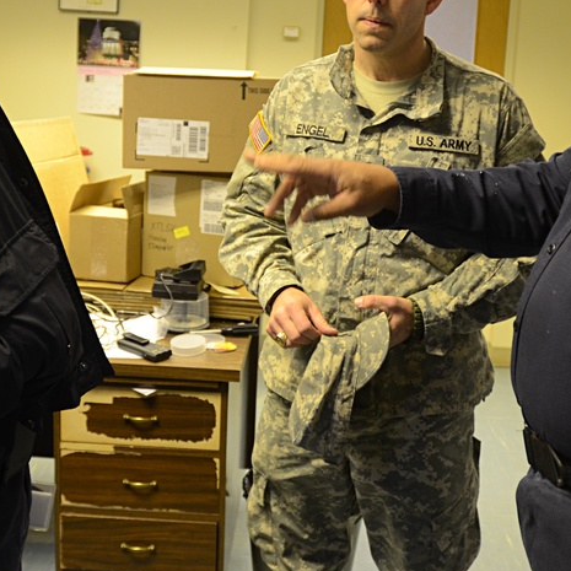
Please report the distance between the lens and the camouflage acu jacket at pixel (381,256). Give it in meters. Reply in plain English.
From where the picture was taken, the camouflage acu jacket at pixel (381,256) is about 2.17 m away.
